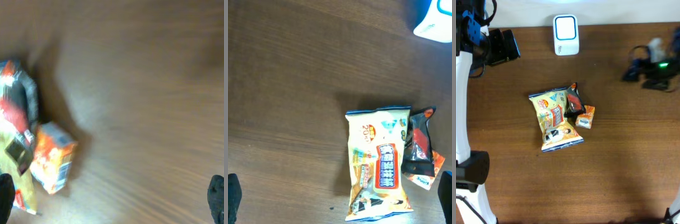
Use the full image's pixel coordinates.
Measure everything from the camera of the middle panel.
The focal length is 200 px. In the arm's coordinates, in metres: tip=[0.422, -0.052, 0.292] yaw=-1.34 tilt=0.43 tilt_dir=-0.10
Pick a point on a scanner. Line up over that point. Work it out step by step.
Scanner: pixel (450, 15)
Where the gripper would land: (317, 122)
Offset right in the image: about 0.223 m
Offset up in the image: about 0.192 m
Image right, in the arm's axes = (cos(yaw), sin(yaw)) = (cos(-1.34), sin(-1.34)) = (0.229, -0.973)
Image up, in the arm's axes = (-sin(yaw), cos(yaw)) = (0.973, 0.229)
Move = offset right * image right + offset up * image up = 0.223 * (0.229, -0.973) + 0.192 * (0.973, 0.229) = (0.238, -0.173) m
Goal = tip + move = (0.422, -0.052) + (0.238, -0.173) = (0.660, -0.225) m
Length of the move = sqrt(0.238^2 + (-0.173)^2) = 0.294 m
Lined up before moving (within 0.02 m)? 0.294 >= 0.02, so no
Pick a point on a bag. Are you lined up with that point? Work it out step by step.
Bag: pixel (381, 165)
Where the gripper would land: (317, 122)
Offset right in the image: about 0.117 m
Offset up in the image: about -0.077 m
Image right, in the arm's axes = (cos(yaw), sin(yaw)) = (cos(-1.34), sin(-1.34)) = (0.229, -0.973)
Image up, in the arm's axes = (-sin(yaw), cos(yaw)) = (0.973, 0.229)
Move = offset right * image right + offset up * image up = 0.117 * (0.229, -0.973) + (-0.077) * (0.973, 0.229) = (-0.048, -0.131) m
Goal = tip + move = (0.422, -0.052) + (-0.048, -0.131) = (0.374, -0.183) m
Length of the move = sqrt((-0.048)^2 + (-0.131)^2) = 0.140 m
Lined up (within 0.02 m)? 0.140 >= 0.02, so no
